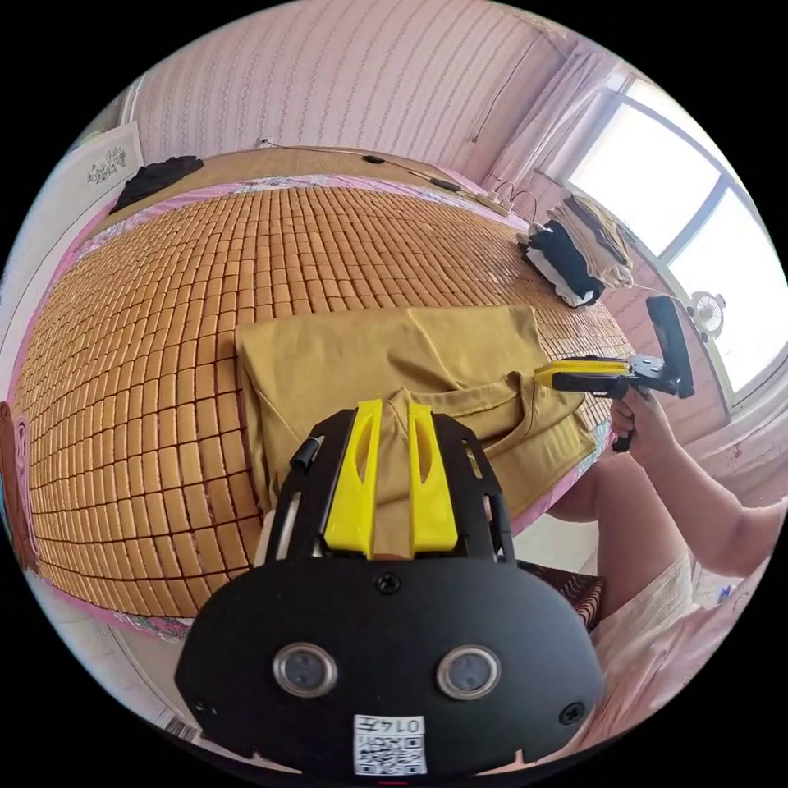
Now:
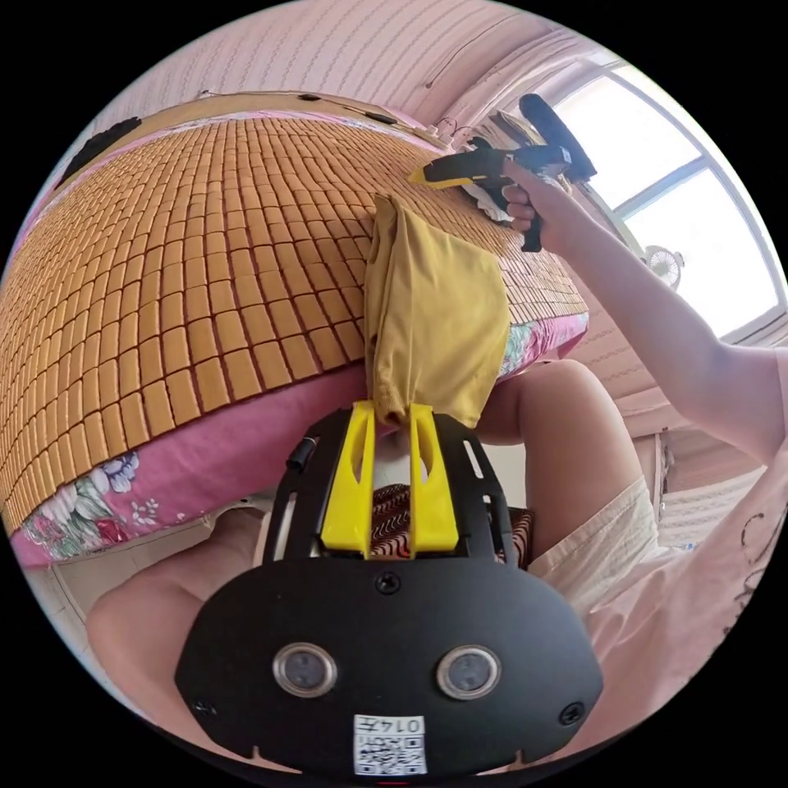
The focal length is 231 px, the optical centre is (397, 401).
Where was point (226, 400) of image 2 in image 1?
hidden
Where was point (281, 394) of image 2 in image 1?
hidden
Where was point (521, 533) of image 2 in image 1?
[596, 596]
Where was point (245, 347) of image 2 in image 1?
hidden
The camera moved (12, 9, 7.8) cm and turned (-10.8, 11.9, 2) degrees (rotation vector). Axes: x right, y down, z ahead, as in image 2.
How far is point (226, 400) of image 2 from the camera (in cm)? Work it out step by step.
Same point in image 1: hidden, so can't triangulate
Estimated depth ≈ 14.0 cm
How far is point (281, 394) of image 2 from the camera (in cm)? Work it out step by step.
Same point in image 1: hidden, so can't triangulate
Estimated depth ≈ 16.3 cm
